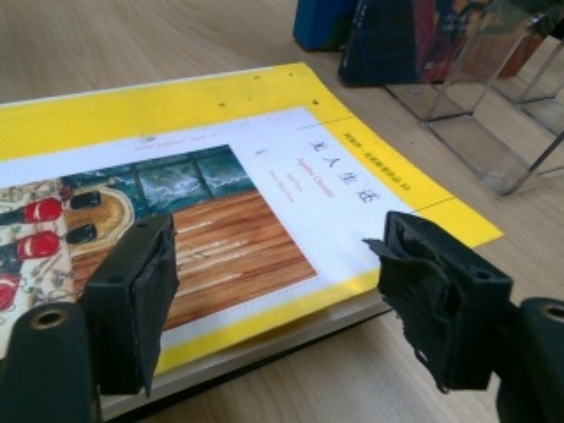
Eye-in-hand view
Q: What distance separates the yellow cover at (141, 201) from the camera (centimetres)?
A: About 14.5 centimetres
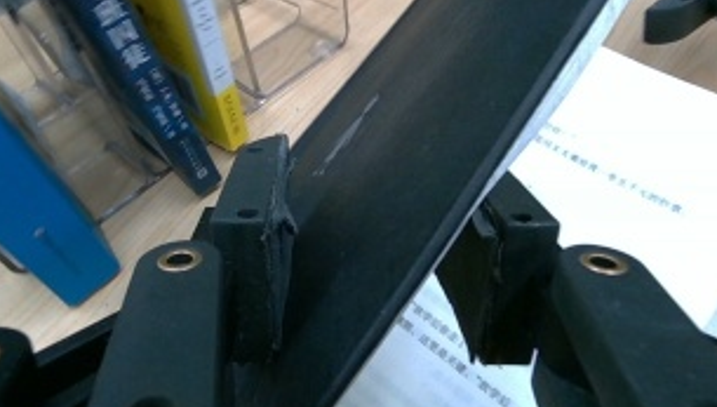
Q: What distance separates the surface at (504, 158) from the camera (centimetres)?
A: About 7.2 centimetres
